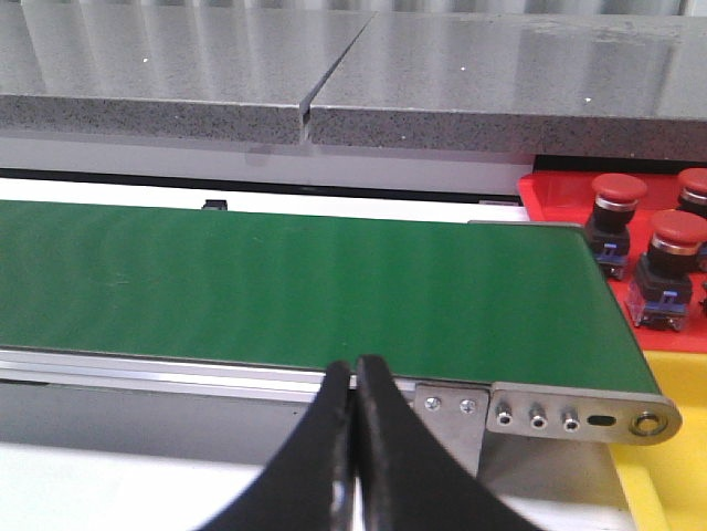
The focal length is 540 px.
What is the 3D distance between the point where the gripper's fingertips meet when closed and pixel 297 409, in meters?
0.15

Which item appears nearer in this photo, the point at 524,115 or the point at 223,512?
the point at 223,512

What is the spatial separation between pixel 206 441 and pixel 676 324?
30.5 centimetres

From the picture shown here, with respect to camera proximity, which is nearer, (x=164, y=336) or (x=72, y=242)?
(x=164, y=336)

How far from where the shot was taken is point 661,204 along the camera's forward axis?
0.51 metres

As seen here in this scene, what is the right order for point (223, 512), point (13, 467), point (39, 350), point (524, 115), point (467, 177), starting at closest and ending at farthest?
point (223, 512) < point (39, 350) < point (13, 467) < point (524, 115) < point (467, 177)

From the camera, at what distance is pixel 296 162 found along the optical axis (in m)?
0.56

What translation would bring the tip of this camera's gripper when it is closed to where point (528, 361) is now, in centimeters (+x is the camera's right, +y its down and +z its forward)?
(7.9, 1.8, 13.5)

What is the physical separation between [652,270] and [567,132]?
170mm

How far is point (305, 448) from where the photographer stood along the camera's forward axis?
3.13 inches

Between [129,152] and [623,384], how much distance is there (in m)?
0.52

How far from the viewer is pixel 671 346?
0.35m

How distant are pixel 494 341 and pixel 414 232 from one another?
0.11m

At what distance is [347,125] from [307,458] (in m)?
0.46

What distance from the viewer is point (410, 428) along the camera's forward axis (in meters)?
0.08

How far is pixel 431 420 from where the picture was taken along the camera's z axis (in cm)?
25.0

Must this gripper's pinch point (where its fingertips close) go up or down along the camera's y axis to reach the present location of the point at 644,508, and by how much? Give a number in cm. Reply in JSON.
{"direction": "down", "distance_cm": 7.6}

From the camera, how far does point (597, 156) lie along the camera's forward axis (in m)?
0.49

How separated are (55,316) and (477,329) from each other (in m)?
0.22

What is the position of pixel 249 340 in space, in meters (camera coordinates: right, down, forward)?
(-0.054, 0.043, 0.269)

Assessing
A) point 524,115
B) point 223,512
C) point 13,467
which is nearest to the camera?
point 223,512

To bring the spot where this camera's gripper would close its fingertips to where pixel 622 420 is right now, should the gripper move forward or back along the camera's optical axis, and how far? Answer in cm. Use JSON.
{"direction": "forward", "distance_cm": 11.8}

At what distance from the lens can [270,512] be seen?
0.211ft

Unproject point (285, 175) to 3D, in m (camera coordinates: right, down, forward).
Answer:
(-0.075, -0.082, 0.567)

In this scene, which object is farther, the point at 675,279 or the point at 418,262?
the point at 675,279

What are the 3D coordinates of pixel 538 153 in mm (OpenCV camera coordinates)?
(165, -91, 494)

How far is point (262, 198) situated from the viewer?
551 mm
